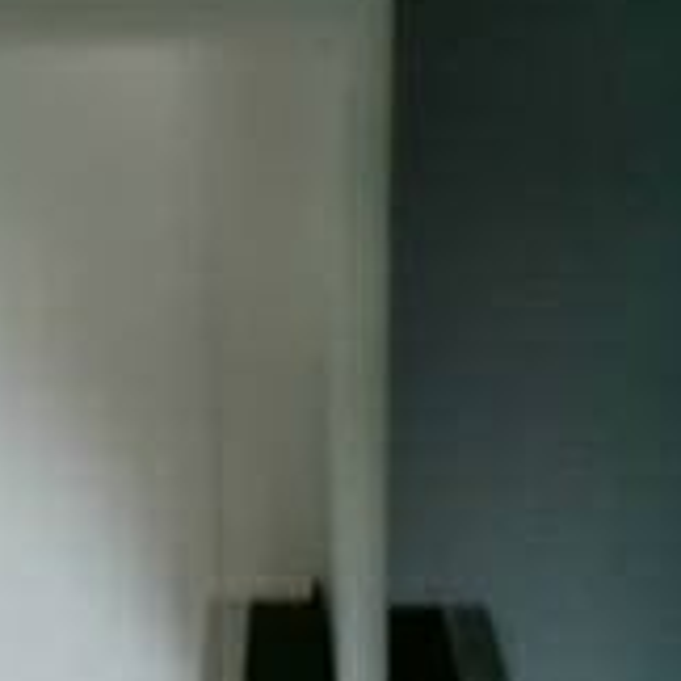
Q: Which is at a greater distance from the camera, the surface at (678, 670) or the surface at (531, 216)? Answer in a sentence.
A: It's the surface at (678, 670).
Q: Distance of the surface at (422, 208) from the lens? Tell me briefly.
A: 17.7 cm or so.
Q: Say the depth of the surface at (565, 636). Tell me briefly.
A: Somewhere near 20.5 cm.
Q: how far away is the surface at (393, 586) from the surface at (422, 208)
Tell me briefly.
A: Roughly 6.3 cm in a straight line.
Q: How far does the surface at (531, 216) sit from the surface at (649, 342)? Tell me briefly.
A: About 4.1 cm.
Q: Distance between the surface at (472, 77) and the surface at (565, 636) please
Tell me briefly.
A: Close to 9.9 cm.
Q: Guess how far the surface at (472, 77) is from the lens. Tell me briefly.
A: 17.4 cm or so.
